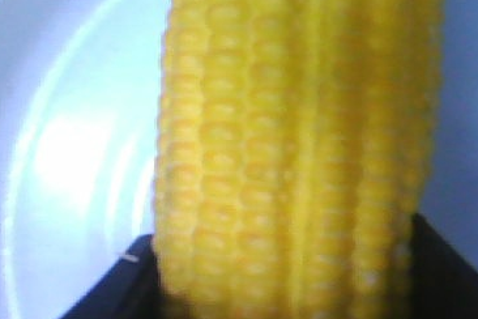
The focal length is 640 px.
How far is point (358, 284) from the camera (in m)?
0.098
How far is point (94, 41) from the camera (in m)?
0.163
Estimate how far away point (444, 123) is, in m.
0.158
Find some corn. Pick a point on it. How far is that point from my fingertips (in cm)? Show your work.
Where the fingertips would meet: pixel (290, 280), depth ≈ 11.7 cm
Corn: pixel (302, 52), depth ≈ 9.5 cm
Ahead = object depth - fingertip depth = 9.5 - 11.7 = -2.2 cm
Right of the fingertips ≈ 0.1 cm
Down from the fingertips ≈ -3.9 cm
Distance = √(ahead² + right² + down²) = √((-2.2)² + 0.1² + (-3.9)²) = 4.5 cm
